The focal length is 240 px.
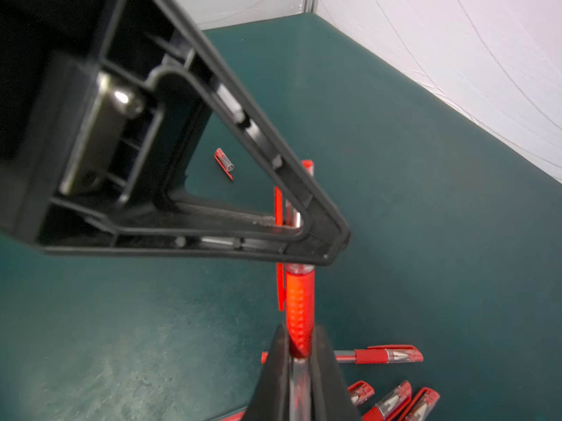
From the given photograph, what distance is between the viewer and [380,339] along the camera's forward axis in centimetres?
23.3

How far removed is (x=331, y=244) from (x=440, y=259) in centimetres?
28.1

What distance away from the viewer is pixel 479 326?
0.251 metres

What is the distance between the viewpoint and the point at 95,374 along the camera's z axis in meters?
0.197

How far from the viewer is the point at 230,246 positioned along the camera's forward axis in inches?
3.13

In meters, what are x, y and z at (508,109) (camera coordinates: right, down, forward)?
(0.420, -0.173, 0.404)

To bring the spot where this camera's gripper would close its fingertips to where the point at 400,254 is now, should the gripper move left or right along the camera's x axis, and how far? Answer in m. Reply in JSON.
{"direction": "right", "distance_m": 0.141}

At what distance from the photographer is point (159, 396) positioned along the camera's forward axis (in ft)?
0.634

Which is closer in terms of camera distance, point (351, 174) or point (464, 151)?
point (351, 174)

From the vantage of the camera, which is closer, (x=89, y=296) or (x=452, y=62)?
(x=89, y=296)

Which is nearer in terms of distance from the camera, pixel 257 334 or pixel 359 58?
pixel 257 334

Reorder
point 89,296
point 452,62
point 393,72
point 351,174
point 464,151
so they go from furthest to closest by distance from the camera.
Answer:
point 393,72
point 452,62
point 464,151
point 351,174
point 89,296

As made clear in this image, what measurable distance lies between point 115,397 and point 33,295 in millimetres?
113

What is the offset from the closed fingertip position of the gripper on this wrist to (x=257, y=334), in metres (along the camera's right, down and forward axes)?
(-0.028, 0.058, 0.126)

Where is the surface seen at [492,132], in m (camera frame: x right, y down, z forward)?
(0.418, -0.143, 0.438)

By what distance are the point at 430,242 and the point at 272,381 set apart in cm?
30.7

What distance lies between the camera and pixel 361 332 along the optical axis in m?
0.234

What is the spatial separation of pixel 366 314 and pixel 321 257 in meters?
0.198

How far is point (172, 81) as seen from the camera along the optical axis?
0.214 feet

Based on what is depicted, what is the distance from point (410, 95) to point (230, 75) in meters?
0.552

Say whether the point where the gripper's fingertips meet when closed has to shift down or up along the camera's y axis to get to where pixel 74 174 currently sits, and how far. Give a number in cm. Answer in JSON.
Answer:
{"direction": "up", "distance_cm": 5.7}

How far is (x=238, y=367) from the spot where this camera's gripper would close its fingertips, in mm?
142

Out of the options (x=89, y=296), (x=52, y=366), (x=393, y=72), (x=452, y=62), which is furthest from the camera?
(x=393, y=72)

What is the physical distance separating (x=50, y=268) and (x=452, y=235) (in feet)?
1.489

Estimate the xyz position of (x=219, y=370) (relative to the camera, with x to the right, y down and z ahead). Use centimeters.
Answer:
(-5.0, 12.5, 20.5)

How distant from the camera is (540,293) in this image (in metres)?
0.283

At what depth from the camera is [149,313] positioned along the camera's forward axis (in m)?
0.222
